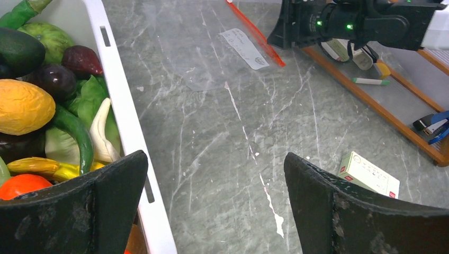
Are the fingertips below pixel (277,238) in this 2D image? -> No.
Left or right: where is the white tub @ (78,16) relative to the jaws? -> Left.
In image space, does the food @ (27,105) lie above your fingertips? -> Yes.
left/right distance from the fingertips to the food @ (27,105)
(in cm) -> 19.1 centimetres to the left.
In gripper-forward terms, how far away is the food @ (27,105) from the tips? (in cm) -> 7.7 centimetres.
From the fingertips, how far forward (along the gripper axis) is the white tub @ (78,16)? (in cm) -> 26.1 centimetres.
